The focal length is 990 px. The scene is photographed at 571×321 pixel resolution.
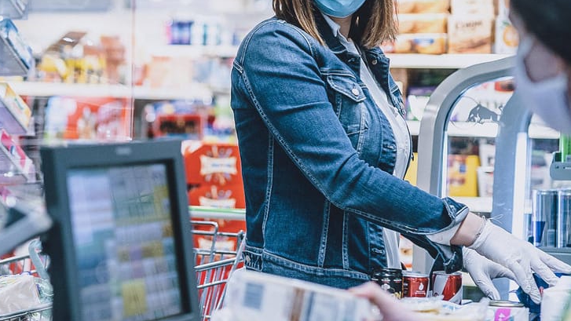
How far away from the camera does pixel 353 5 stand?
2.50 m

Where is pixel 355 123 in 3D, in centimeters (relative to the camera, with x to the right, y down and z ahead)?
(17, -9, 238)

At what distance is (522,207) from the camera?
2.75 meters

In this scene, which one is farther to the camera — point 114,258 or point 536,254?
point 536,254

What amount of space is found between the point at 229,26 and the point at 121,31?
1443mm

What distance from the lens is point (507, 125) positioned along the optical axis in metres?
2.75

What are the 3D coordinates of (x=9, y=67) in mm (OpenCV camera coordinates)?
(-1148, -386, 4116)

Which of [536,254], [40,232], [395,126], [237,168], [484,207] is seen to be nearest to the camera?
[40,232]

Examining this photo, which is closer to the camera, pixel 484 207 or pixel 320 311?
pixel 320 311

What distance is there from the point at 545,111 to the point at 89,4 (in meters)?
5.98

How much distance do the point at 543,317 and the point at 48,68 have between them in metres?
6.15

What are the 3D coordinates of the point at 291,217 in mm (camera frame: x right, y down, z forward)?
(15, 133, 2341)

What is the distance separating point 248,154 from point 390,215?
0.39m

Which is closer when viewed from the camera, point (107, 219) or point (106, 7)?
point (107, 219)

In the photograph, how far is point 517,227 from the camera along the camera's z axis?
273cm

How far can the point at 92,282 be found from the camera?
1249 millimetres

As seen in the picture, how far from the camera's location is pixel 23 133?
4107 mm

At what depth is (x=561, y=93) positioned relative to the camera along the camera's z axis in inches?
42.9

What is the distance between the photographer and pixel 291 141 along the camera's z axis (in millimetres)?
2236

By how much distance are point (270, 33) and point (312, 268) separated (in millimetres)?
560

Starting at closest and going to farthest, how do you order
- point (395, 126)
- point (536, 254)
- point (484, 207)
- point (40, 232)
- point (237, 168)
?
point (40, 232), point (536, 254), point (395, 126), point (484, 207), point (237, 168)

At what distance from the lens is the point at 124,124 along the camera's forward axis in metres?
5.52

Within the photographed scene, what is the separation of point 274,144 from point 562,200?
765 millimetres
